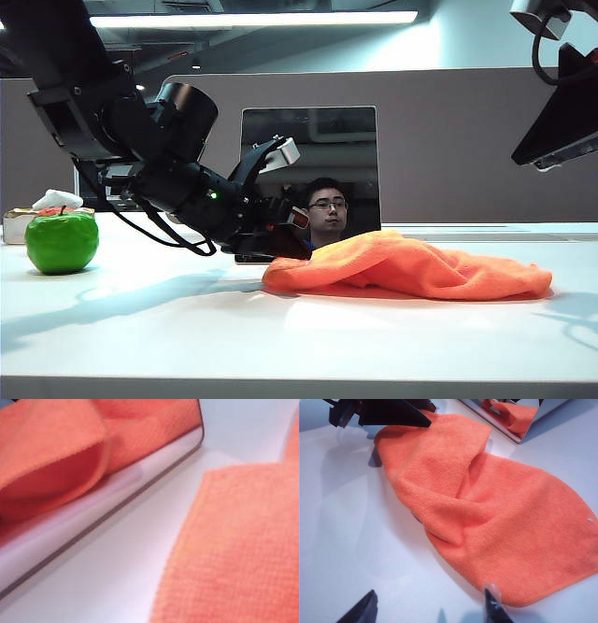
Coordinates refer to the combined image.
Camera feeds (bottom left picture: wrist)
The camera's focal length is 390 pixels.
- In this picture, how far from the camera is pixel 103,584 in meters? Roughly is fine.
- About 0.14 m.
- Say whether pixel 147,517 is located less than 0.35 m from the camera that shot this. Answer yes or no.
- Yes.
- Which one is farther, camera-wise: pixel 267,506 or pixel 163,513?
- Pixel 163,513.
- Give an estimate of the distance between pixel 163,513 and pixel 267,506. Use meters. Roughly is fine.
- About 0.06 m.
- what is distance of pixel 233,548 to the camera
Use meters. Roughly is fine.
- About 0.11 m.
